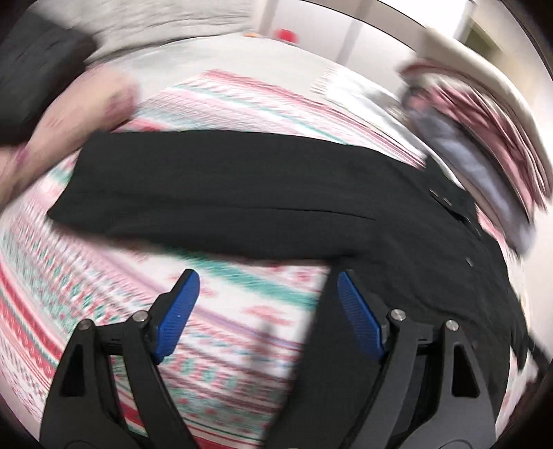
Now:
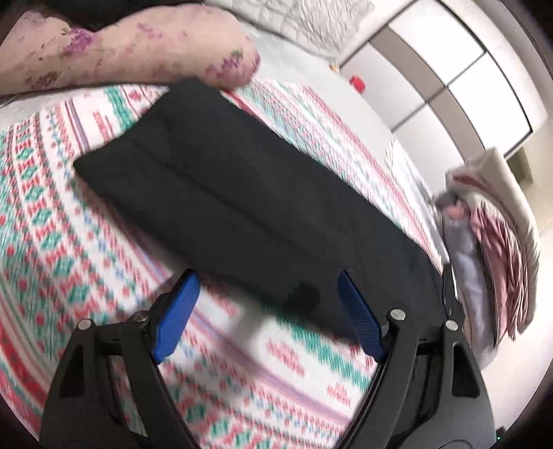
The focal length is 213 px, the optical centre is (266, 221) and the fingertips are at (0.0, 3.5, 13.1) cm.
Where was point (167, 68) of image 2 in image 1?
[74, 139]
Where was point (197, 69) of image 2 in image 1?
[93, 126]
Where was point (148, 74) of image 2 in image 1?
[67, 149]
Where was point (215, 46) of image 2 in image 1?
[98, 103]
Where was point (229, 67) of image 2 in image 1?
[110, 111]
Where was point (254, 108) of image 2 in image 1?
[149, 123]
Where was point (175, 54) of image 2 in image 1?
[74, 128]
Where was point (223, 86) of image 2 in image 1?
[118, 123]
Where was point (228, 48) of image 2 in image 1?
[107, 97]
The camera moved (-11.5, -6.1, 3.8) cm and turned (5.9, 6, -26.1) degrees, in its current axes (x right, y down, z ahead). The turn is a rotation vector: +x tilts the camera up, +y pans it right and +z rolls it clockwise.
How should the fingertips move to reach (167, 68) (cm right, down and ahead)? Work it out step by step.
Same point in image 1: (74, 139)
Lens distortion: too large to triangulate
Depth by eye ≈ 14.6 cm
Right of the camera ≈ -9.4 cm
Down from the camera ≈ -14.5 cm
Offset = (right, down, depth) - fingertips = (-9.4, -14.5, 14.6) - (0.0, 3.5, 13.1) = (-9.4, -18.0, 1.5) cm
Between the fingers? no
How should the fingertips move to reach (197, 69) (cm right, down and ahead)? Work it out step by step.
Same point in image 1: (93, 126)
Lens distortion: too large to triangulate
Depth by eye ≈ 16.5 cm
Right of the camera ≈ -6.9 cm
Down from the camera ≈ -15.3 cm
Offset = (right, down, depth) - fingertips = (-6.9, -15.3, 16.5) - (0.0, 3.5, 13.1) = (-6.9, -18.8, 3.4) cm
Between the fingers? no
